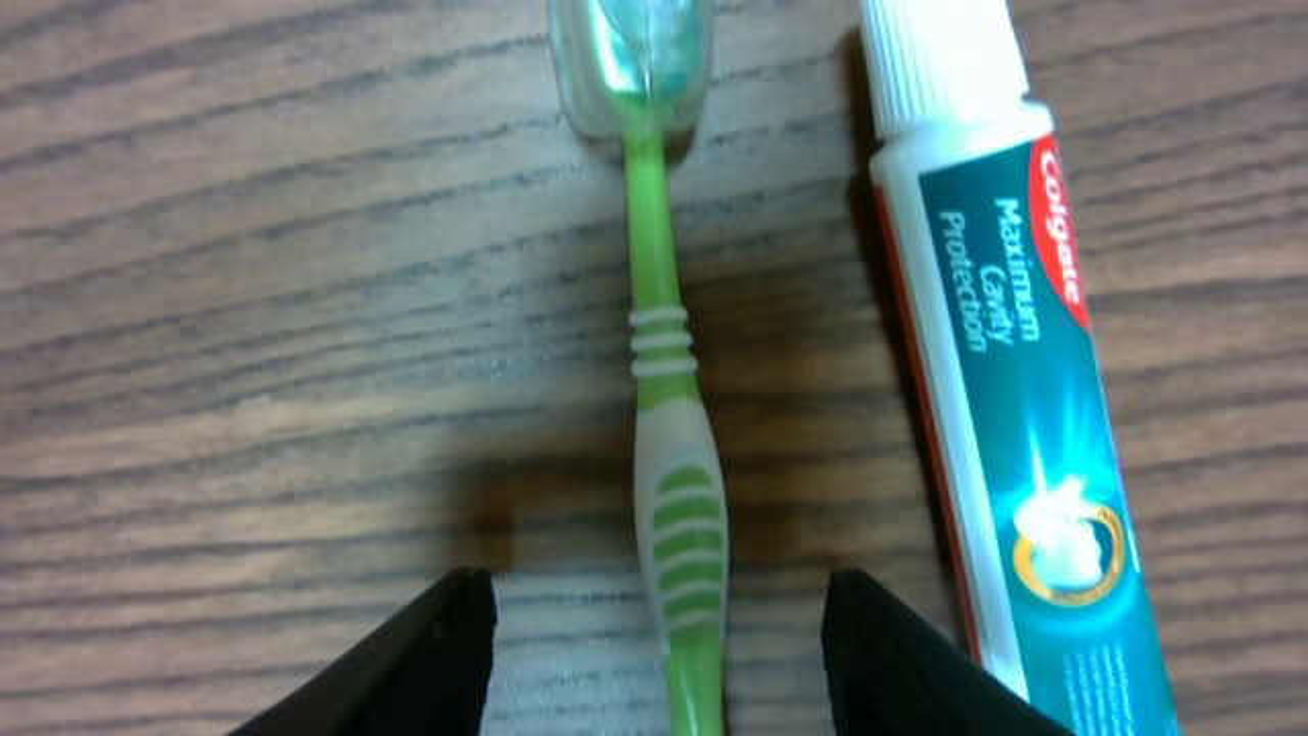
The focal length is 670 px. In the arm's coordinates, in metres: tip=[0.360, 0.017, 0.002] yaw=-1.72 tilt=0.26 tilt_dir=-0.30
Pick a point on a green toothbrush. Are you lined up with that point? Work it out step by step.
Green toothbrush: pixel (634, 43)
Spot straight below the gripper: (646, 608)
Offset right in the picture ≈ -0.001 m
Offset up in the picture ≈ 0.075 m
Picture right, in the arm's axes = (cos(yaw), sin(yaw)) = (cos(-1.72), sin(-1.72)) = (-0.149, -0.989)
Picture up, in the arm's axes = (-sin(yaw), cos(yaw)) = (0.989, -0.149)
Move = offset right × picture right + offset up × picture up = -0.001 × (-0.149, -0.989) + 0.075 × (0.989, -0.149) = (0.074, -0.010) m
New position = tip + move = (0.360, 0.017) + (0.074, -0.010) = (0.434, 0.007) m
Length of the move = √(0.074² + (-0.010)²) = 0.075 m
Lined up (within 0.02 m)? 0.075 ≥ 0.02, so no
